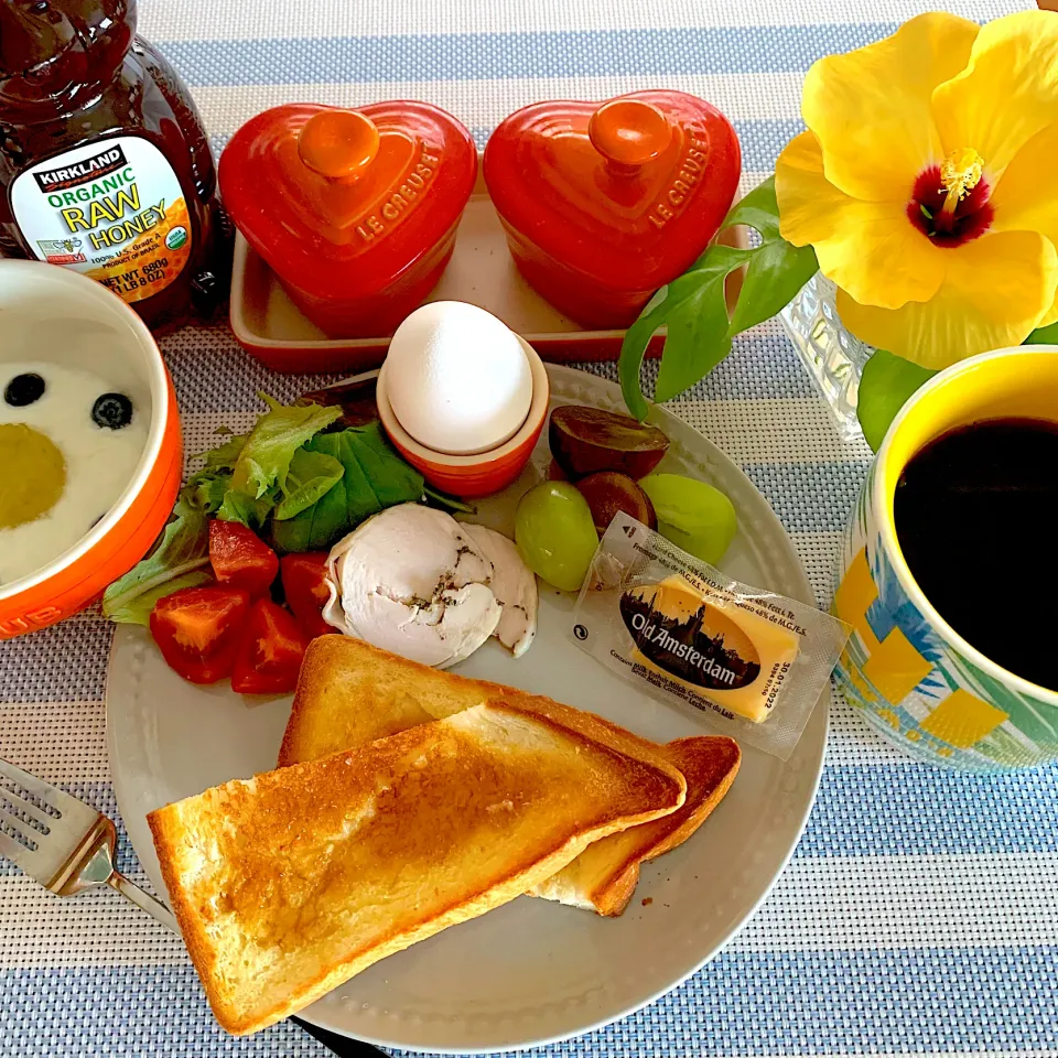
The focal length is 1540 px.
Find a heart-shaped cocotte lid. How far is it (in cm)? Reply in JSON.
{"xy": [612, 195], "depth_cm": 55.9}
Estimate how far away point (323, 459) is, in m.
0.555
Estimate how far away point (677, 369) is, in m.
0.535
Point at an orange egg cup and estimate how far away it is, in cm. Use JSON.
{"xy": [479, 463], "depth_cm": 54.6}
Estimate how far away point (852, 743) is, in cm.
55.8
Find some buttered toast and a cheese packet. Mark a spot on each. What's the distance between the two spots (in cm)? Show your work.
Buttered toast: pixel (390, 846), depth ~ 51.6 cm
Cheese packet: pixel (704, 638), depth ~ 54.0 cm
Difference across the image ~ 12.8 cm
Depth difference = 54.0 - 51.6 = 2.4 cm
Straight-line distance = sqrt(difference across the image**2 + depth difference**2) = sqrt(12.8**2 + 2.4**2) = 13.0 cm
